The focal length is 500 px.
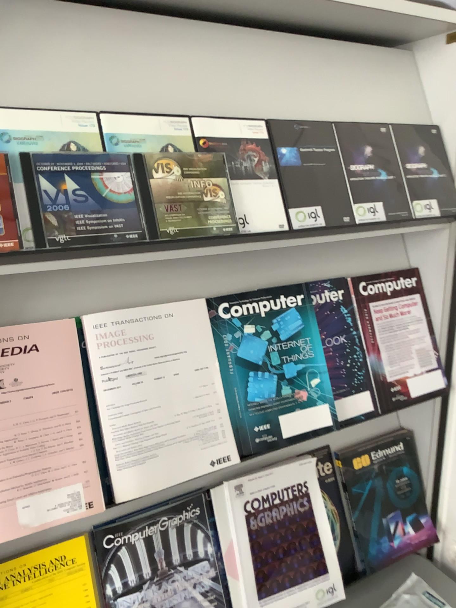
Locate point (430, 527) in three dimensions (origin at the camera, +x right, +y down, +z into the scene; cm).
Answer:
(48, 54, 118)

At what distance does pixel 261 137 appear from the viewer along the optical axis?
2.64 ft

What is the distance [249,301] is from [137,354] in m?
0.23

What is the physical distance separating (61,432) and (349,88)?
30.6 inches

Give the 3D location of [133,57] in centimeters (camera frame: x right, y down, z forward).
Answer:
(-14, -35, 74)

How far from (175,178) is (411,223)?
0.46 meters

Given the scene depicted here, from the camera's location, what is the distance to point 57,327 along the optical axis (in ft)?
2.40

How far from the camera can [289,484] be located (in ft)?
3.33

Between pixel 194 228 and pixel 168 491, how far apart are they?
1.66 feet

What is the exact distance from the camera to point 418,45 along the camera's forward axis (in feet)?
3.31

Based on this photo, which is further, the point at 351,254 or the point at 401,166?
the point at 351,254

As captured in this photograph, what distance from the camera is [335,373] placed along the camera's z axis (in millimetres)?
949

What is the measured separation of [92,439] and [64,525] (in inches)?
8.1

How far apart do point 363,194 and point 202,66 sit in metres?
0.34

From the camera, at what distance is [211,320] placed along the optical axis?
0.87 m

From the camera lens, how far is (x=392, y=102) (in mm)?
991

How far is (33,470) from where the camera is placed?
68 cm

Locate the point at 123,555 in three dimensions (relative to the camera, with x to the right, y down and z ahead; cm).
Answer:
(-18, 44, 86)

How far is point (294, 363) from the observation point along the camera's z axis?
898 millimetres

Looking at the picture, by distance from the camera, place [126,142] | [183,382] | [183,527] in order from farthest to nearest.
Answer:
[183,527], [183,382], [126,142]

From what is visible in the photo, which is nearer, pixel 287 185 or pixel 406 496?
pixel 287 185

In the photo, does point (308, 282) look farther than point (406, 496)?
No

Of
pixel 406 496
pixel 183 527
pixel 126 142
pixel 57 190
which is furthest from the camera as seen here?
pixel 406 496
